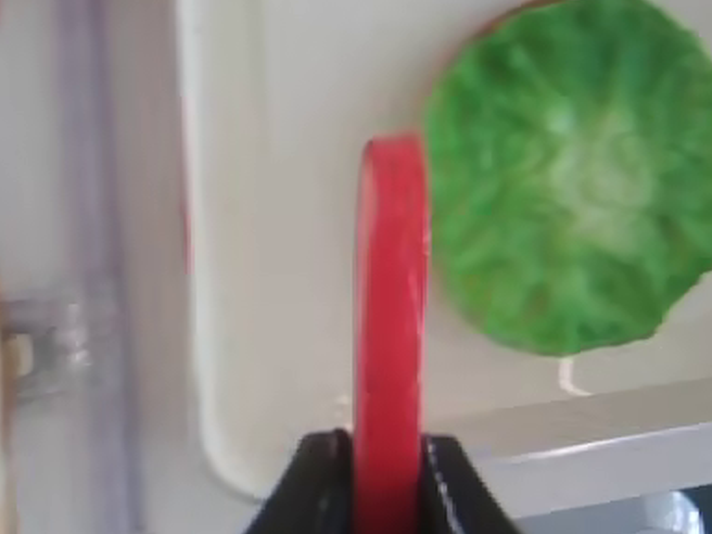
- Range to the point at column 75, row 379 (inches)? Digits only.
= 11
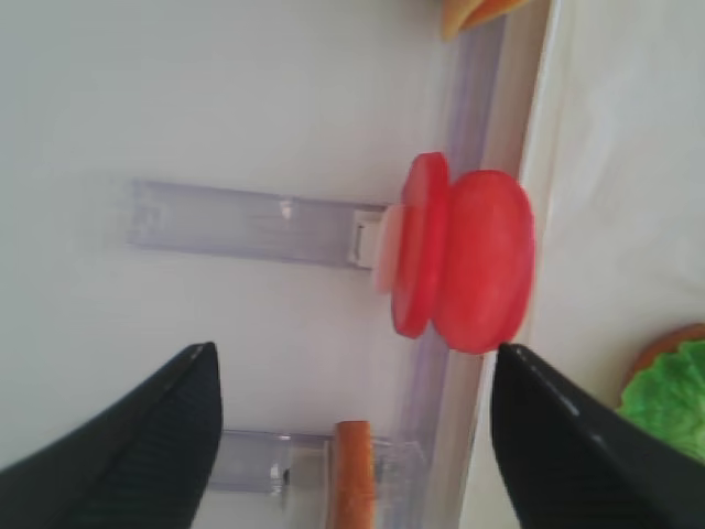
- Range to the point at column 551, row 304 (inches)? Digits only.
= 11
